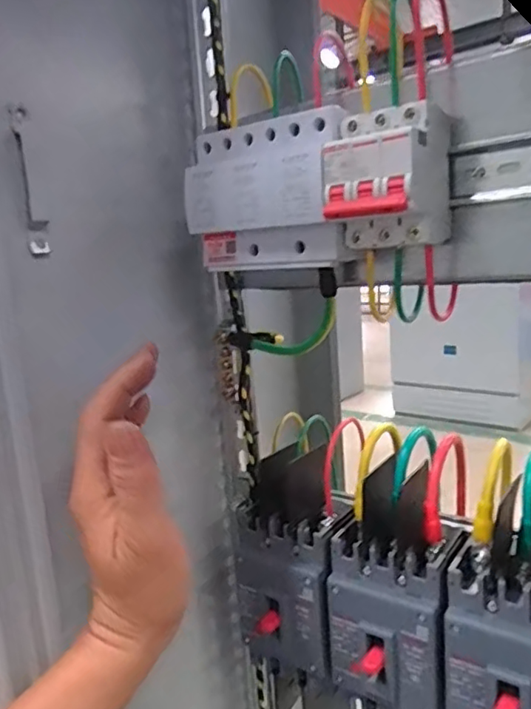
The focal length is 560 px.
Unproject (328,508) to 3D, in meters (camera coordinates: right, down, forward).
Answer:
(0.048, 0.116, 0.425)

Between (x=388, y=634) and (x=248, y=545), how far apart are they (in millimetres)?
122

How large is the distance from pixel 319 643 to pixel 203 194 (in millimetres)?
326

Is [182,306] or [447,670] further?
[182,306]

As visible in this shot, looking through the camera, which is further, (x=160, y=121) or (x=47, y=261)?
(x=160, y=121)

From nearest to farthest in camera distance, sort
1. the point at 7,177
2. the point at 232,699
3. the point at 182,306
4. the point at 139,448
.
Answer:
1. the point at 139,448
2. the point at 7,177
3. the point at 182,306
4. the point at 232,699

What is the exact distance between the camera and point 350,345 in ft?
9.721

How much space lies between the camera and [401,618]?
0.355 metres

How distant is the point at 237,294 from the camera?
0.464 m

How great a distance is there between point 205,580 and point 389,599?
0.643 ft

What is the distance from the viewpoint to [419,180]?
12.18 inches

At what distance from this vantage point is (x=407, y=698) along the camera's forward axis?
1.190 feet

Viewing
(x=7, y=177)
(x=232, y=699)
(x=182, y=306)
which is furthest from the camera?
(x=232, y=699)

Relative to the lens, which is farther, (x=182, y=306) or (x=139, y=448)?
(x=182, y=306)

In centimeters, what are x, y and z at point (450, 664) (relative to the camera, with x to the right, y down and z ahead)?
(11.2, 18.8, 34.1)

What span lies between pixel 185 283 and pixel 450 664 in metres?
0.336

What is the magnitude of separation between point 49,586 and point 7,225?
0.731 feet

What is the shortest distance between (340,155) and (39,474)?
0.267m

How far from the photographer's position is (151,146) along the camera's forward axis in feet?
1.557

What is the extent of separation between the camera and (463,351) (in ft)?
9.119

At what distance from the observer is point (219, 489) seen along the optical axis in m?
0.520

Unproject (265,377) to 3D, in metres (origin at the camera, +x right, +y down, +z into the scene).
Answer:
(0.000, 0.023, 0.560)

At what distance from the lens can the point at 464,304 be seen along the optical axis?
2691 mm
